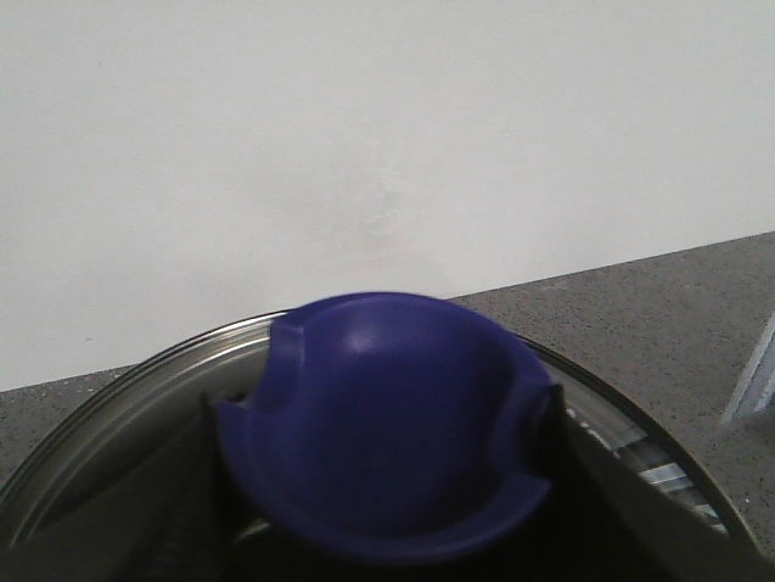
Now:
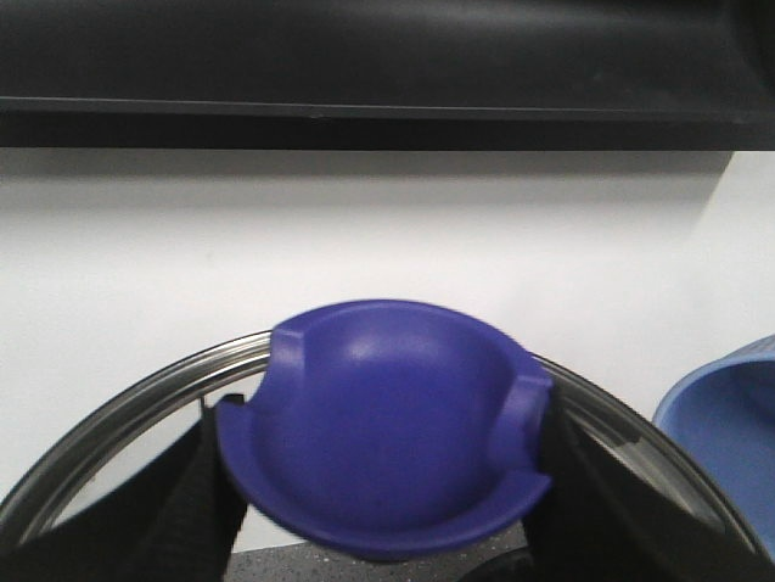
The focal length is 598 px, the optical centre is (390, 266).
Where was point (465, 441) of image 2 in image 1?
moved
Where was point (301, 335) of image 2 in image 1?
moved
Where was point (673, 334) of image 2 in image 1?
[510, 108]
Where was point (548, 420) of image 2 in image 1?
on the gripper
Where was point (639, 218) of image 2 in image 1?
out of view
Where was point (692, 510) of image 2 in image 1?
on the gripper
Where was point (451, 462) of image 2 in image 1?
moved
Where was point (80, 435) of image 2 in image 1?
moved
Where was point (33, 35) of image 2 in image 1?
out of view
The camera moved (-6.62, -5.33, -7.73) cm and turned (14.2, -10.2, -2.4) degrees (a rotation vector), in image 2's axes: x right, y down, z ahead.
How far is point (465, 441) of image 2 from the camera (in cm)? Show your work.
Match in image 1: it moved, so can't triangulate
Estimated depth ≈ 11.2 cm
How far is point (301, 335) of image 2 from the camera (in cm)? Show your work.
Match in image 1: it moved, so can't triangulate
Estimated depth ≈ 11.8 cm
